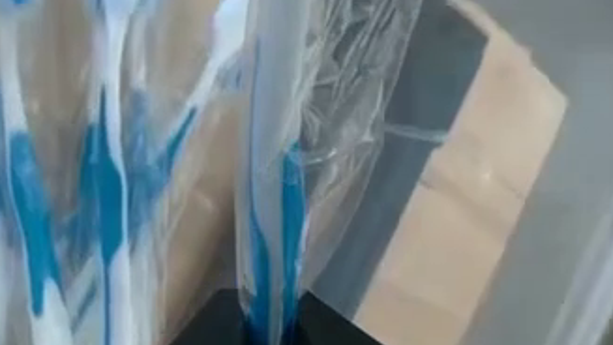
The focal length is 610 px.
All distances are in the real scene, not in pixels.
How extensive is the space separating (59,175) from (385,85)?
6.08 inches

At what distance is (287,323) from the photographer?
94 millimetres

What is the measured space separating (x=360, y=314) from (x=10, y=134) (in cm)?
19.3

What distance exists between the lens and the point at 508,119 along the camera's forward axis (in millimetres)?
355

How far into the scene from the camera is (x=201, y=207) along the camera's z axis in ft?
0.82

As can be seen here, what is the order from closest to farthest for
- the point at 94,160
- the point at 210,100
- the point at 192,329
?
the point at 192,329
the point at 94,160
the point at 210,100

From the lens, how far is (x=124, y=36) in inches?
8.07

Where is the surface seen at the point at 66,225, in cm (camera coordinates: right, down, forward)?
(-8.4, 1.8, 20.3)

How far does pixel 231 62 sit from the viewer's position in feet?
0.82

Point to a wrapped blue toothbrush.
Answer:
(280, 240)

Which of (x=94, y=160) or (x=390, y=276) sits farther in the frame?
(x=390, y=276)

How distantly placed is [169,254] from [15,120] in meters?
0.08

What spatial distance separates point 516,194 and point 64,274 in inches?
10.50

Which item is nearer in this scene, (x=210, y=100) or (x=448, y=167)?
(x=210, y=100)

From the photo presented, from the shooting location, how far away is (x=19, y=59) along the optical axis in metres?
0.20

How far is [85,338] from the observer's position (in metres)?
0.20

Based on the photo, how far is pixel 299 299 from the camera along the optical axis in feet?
0.32

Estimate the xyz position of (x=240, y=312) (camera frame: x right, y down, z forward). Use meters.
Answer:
(-0.010, 0.021, 0.092)
